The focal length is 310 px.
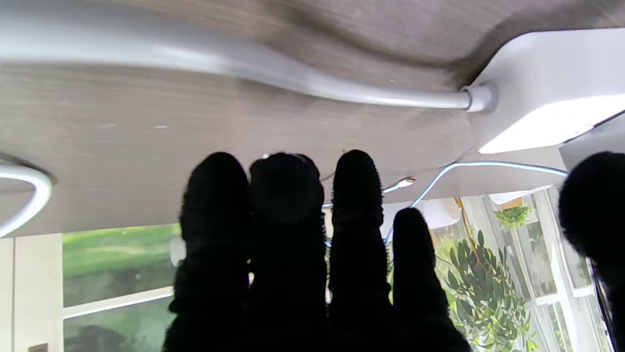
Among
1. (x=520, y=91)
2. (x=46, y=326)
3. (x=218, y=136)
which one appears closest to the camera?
(x=520, y=91)

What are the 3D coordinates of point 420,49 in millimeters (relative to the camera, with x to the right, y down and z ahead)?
(38, -45, 107)

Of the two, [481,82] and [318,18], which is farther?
[481,82]

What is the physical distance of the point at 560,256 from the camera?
775mm

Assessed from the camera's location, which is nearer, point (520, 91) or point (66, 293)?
point (520, 91)

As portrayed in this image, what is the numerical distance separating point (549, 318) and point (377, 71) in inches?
34.68

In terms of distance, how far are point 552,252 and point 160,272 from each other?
0.901 meters

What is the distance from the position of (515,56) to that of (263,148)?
0.128 meters

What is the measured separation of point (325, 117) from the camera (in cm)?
15.1

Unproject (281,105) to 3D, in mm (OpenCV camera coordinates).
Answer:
(-13, -30, 133)

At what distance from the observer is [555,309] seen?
2.347ft

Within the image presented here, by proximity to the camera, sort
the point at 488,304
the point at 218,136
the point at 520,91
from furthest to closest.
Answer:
the point at 488,304 > the point at 218,136 > the point at 520,91

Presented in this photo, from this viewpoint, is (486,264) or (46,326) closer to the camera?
(46,326)

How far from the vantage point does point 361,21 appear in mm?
89

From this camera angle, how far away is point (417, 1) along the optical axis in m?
0.084

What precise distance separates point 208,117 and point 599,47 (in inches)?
6.05

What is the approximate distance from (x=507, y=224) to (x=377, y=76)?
774mm

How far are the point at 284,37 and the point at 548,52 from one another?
0.091m

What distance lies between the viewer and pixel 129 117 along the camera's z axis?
125mm

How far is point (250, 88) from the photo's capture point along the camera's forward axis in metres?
0.117

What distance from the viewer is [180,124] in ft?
0.453

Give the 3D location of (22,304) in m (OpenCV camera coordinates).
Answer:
(-0.307, 0.136, 0.343)

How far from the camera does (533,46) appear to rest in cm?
10.4
